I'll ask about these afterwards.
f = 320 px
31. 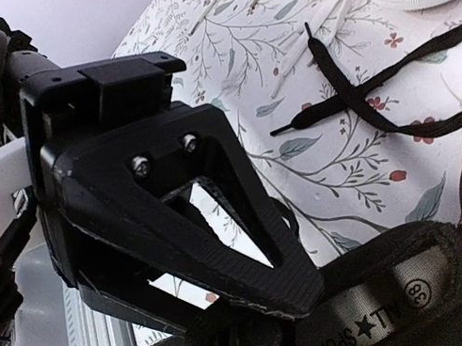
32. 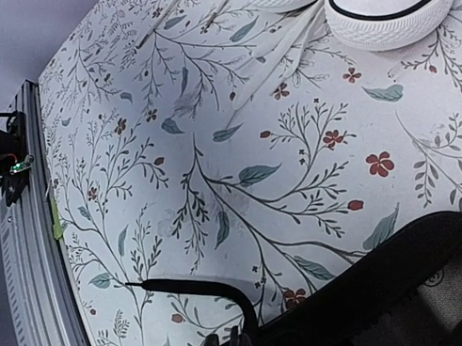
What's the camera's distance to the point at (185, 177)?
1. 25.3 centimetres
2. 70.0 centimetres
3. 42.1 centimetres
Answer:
1. 25.3 centimetres
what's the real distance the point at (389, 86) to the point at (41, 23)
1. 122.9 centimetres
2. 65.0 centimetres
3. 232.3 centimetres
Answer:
2. 65.0 centimetres
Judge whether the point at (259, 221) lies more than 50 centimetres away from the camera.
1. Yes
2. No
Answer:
2. No
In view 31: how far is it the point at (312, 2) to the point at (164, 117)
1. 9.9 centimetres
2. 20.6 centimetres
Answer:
2. 20.6 centimetres
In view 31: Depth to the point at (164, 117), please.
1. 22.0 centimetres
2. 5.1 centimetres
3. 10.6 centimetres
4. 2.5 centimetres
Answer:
3. 10.6 centimetres
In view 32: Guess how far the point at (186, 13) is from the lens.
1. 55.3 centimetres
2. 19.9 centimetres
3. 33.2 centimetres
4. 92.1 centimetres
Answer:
3. 33.2 centimetres
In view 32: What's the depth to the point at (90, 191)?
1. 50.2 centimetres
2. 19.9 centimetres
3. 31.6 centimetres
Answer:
3. 31.6 centimetres
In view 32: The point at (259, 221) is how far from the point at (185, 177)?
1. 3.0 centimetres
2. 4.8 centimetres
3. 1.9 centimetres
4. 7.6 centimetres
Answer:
4. 7.6 centimetres
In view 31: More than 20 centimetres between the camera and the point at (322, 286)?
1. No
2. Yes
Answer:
1. No
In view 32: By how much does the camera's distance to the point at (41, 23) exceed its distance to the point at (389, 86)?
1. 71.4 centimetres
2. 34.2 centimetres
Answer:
2. 34.2 centimetres
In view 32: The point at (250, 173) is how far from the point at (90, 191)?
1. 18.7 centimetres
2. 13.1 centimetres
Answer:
1. 18.7 centimetres
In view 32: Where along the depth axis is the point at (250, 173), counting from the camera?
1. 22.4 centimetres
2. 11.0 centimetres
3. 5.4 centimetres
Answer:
1. 22.4 centimetres
